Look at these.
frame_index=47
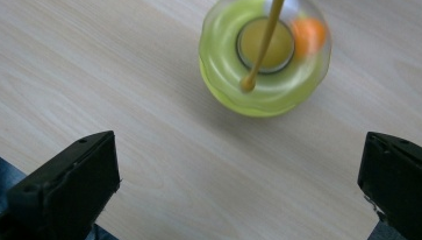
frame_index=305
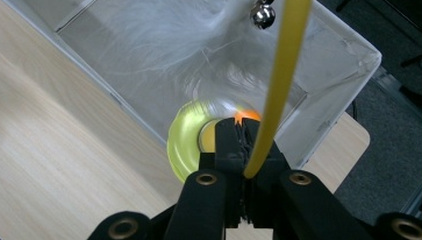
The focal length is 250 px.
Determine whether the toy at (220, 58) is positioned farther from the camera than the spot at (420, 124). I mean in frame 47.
nope
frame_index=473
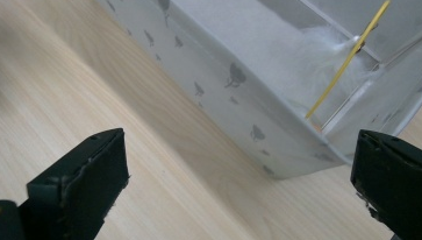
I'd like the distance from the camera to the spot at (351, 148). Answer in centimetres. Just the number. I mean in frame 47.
20.5
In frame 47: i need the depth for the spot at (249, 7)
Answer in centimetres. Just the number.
15.6
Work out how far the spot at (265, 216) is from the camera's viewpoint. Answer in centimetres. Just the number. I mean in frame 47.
21.0
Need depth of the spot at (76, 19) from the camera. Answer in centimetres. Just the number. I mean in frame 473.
44.9
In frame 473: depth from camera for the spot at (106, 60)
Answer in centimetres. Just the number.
42.3
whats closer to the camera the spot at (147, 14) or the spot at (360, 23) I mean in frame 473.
spot at (147, 14)
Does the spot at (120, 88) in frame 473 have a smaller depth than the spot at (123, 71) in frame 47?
nope
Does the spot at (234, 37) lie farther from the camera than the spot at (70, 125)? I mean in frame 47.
nope
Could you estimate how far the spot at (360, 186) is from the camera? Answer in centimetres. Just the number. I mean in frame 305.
113.8
